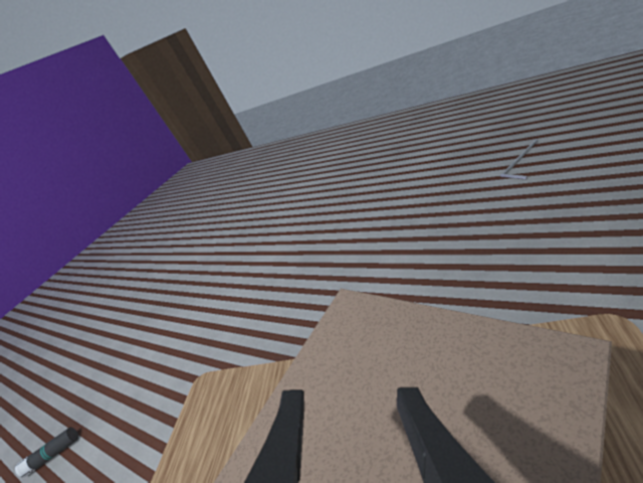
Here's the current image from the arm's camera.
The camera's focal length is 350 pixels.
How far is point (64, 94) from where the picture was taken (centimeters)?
75.4 cm

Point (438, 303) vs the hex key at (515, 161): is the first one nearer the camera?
yes

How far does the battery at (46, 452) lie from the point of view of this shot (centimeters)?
31.6 cm

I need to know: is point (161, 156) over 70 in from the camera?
no

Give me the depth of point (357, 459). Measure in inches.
5.9 in

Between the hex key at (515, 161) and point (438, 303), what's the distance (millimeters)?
203 mm

